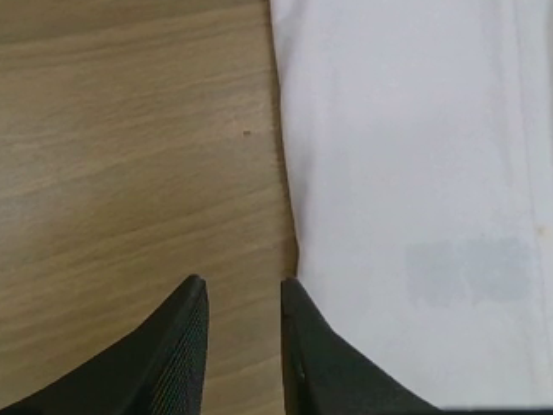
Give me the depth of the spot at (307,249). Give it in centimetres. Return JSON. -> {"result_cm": 27.4}
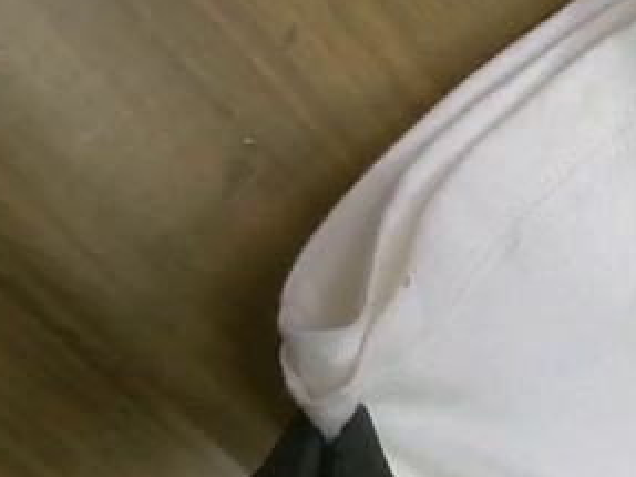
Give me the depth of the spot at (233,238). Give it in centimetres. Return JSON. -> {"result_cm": 16.0}
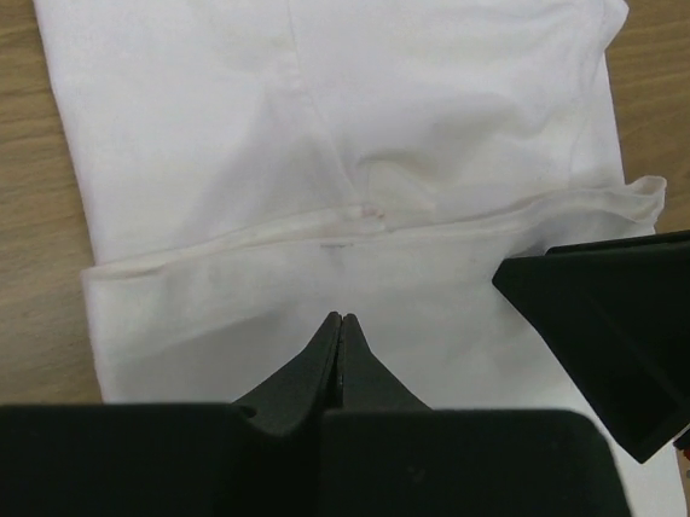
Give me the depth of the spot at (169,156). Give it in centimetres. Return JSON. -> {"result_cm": 16.8}
